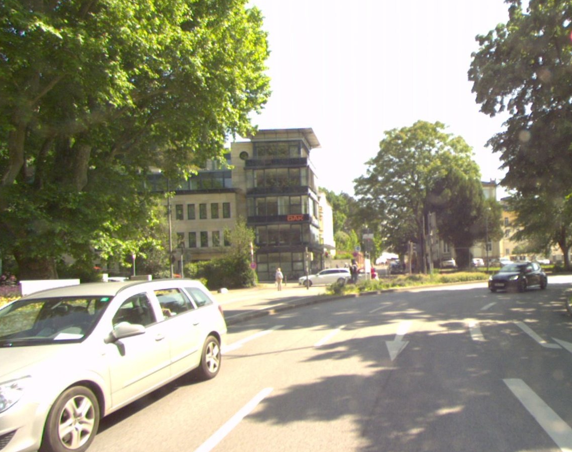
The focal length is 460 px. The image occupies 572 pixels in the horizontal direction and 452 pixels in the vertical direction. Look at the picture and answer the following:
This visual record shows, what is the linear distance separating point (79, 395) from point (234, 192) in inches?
2128

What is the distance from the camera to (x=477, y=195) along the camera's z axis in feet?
159

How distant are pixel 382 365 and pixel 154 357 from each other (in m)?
3.50

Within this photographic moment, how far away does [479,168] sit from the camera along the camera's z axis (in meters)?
56.0

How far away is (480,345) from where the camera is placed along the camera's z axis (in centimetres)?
817

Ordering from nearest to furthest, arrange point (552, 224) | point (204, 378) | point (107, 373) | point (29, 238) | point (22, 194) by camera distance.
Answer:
point (107, 373)
point (204, 378)
point (29, 238)
point (22, 194)
point (552, 224)

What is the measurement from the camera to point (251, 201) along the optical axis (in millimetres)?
57761

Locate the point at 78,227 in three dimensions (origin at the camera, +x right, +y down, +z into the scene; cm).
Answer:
(-996, 21, 2697)

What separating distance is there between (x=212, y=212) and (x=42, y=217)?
108 feet

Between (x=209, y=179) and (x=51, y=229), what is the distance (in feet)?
122

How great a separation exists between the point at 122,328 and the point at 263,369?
268cm

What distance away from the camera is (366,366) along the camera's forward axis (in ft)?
23.8

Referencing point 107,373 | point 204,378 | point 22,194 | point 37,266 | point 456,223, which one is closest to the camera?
point 107,373

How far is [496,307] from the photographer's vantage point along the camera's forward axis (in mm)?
14402

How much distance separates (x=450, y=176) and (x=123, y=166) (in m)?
34.7

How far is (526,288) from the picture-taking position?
20.1m

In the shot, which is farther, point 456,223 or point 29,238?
point 456,223

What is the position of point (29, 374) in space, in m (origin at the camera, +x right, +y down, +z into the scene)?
(-2.11, 1.30, 4.54)

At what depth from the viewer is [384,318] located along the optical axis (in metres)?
13.4

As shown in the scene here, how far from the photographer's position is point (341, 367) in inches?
288

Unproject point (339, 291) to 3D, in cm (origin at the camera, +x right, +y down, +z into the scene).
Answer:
(278, 315, 2218)

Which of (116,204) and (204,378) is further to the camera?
(116,204)

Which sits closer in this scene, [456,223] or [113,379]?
[113,379]
